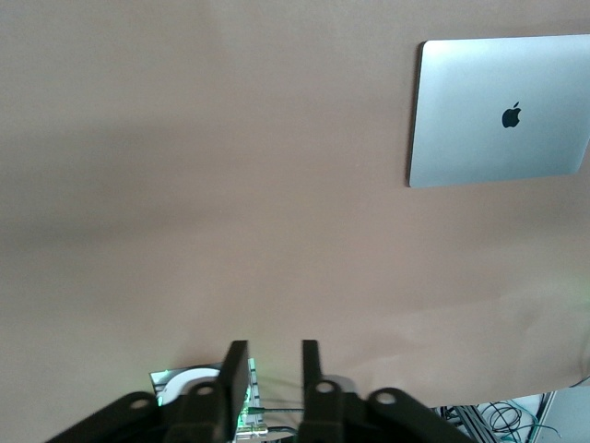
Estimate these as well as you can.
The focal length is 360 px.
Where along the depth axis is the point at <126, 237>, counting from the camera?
539 mm

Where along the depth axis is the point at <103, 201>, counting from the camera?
510 mm

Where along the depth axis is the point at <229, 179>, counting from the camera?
524 mm

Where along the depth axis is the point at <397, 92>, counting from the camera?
506 mm

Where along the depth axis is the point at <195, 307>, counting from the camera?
613 mm

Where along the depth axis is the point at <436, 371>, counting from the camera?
783 mm

